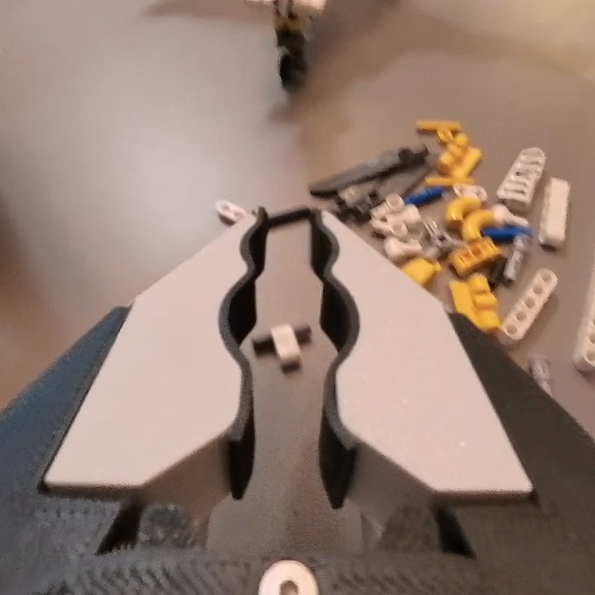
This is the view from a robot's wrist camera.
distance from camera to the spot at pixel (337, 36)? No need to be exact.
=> 30 cm.
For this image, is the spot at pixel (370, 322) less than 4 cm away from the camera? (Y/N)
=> N.
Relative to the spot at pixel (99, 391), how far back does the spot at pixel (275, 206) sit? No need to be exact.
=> 15 cm.
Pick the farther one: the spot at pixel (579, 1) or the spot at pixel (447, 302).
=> The spot at pixel (579, 1).
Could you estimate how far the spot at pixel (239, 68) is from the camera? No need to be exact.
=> 28 cm.
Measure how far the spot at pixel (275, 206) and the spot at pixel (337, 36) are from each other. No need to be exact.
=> 15 cm.
